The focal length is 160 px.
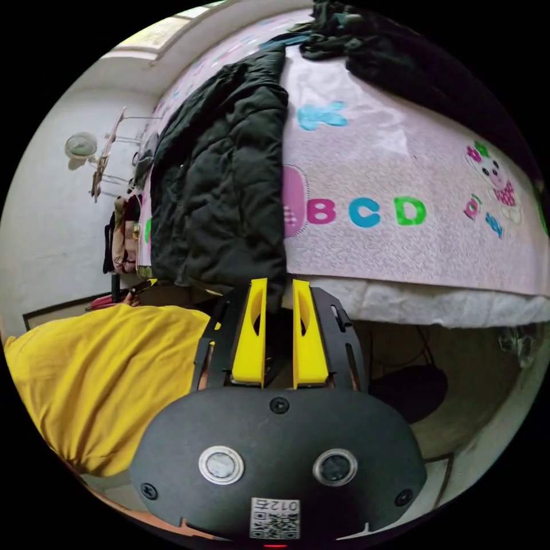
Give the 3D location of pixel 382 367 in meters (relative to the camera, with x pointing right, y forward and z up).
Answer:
(0.813, 0.920, -0.633)

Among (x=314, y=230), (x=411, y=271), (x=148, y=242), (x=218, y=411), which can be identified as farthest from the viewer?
(x=148, y=242)

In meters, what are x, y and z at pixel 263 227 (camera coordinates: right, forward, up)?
(-0.013, 0.234, 0.081)

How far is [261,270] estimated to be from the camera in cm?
25.5

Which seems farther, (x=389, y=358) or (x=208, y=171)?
(x=389, y=358)

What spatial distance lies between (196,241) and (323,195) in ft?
0.91

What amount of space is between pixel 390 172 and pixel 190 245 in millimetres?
432

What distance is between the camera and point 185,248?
417 mm

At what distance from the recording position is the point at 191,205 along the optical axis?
33.3 centimetres

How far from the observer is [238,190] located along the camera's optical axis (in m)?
0.25

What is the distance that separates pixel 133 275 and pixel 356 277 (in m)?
1.50

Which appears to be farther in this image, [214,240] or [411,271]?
[214,240]

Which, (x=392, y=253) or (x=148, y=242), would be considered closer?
(x=392, y=253)

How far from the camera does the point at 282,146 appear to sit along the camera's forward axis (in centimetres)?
23.3

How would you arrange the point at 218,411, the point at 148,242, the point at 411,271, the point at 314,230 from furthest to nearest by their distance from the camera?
the point at 148,242 > the point at 314,230 > the point at 411,271 > the point at 218,411

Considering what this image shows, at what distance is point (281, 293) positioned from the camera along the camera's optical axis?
0.834ft

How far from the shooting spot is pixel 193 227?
12.99 inches

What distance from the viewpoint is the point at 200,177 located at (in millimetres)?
299

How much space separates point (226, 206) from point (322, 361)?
30.2 cm

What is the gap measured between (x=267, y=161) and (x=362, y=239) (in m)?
0.19

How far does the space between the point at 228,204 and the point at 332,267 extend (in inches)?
8.60

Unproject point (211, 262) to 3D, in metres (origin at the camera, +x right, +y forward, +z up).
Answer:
(-0.125, 0.310, 0.040)

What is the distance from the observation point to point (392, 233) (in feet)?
0.60
